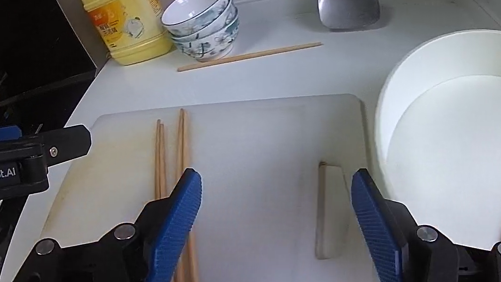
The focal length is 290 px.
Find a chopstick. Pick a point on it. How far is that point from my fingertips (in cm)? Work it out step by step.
Where the fingertips would meet: at (278, 188), depth ≈ 12.9 cm
Chopstick: at (283, 49), depth ≈ 44.0 cm
Ahead = object depth - fingertip depth = 44.0 - 12.9 = 31.1 cm
Right of the fingertips ≈ 1.0 cm
Down from the fingertips ≈ -12.7 cm
Straight-line distance = √(ahead² + right² + down²) = √(31.1² + 1.0² + (-12.7)²) = 33.6 cm
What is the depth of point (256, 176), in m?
0.28
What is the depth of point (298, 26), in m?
0.49
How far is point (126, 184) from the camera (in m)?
0.30
